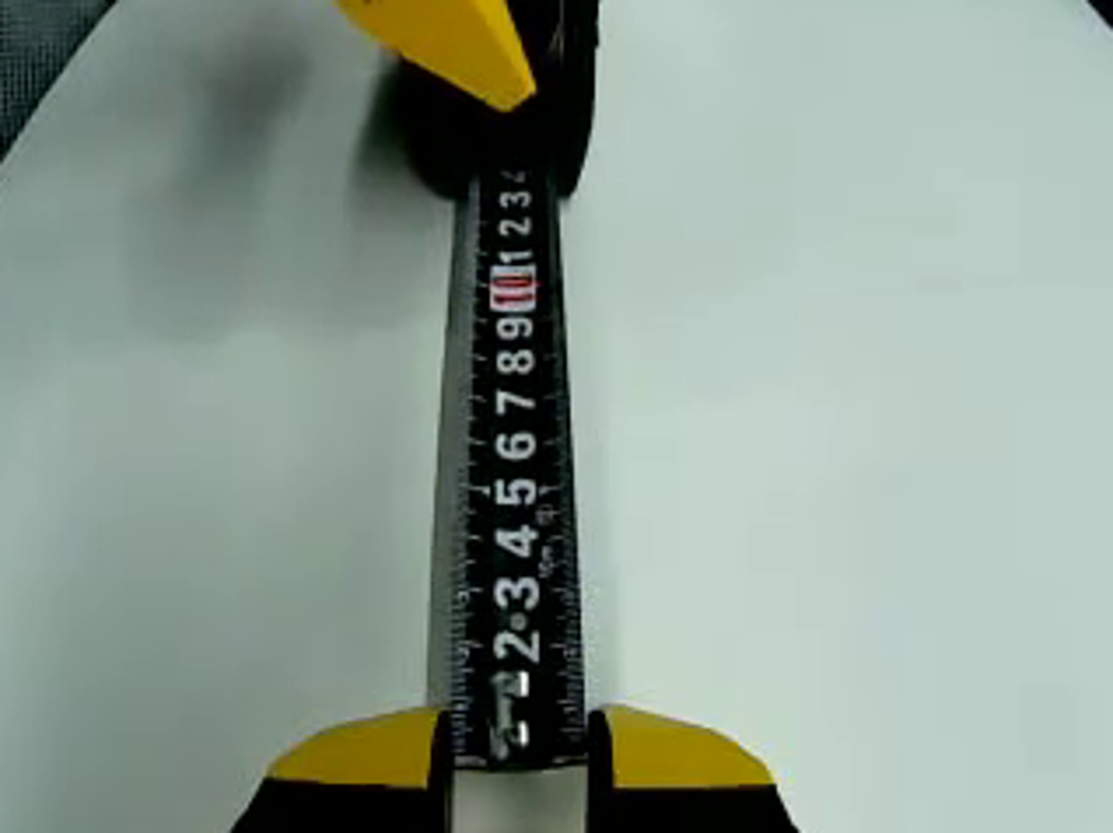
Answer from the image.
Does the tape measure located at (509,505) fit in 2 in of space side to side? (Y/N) Y
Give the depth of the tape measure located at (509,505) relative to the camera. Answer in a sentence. Relative to the camera, the tape measure located at (509,505) sits at a depth of 0.13 m.
